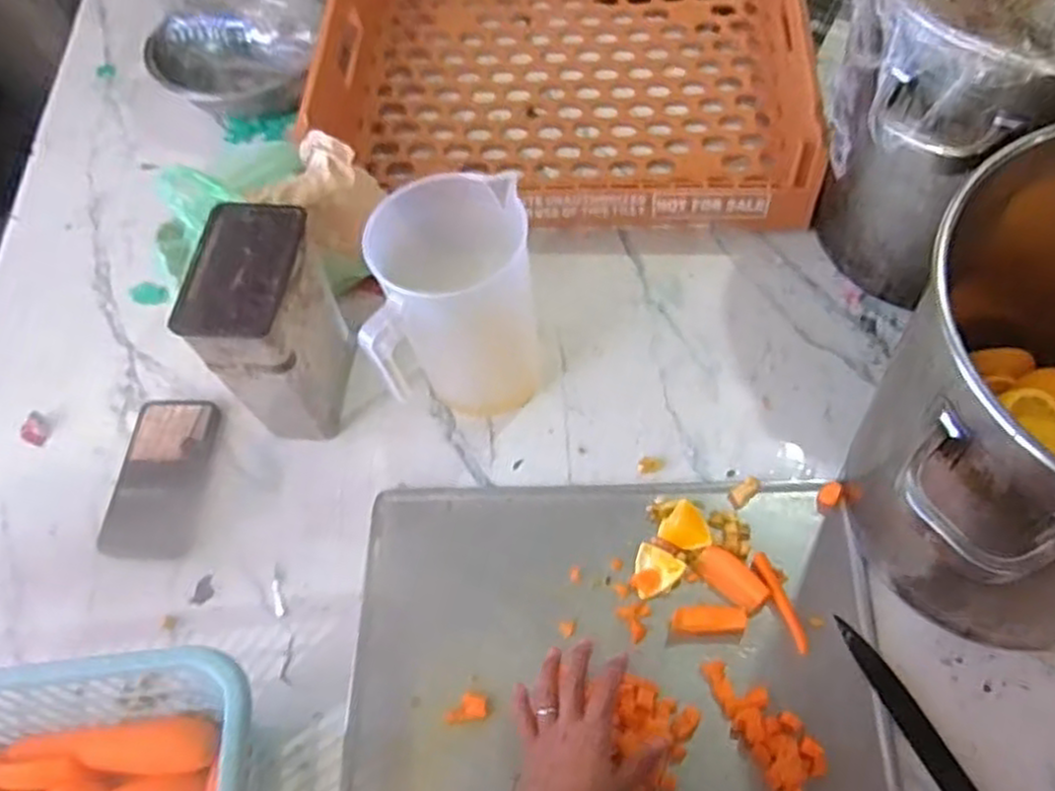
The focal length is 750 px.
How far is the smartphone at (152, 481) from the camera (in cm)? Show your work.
Edge pixels: (177, 400), (138, 560)
Real size parallel to the image plane ≈ 16.2 cm
Size in the image = √((177 - 138)² + (560 - 400)²) = 165 px
Distance from the camera = focal length × real size / size in the image = 750 × 16.2 / 165 = 73.6 cm
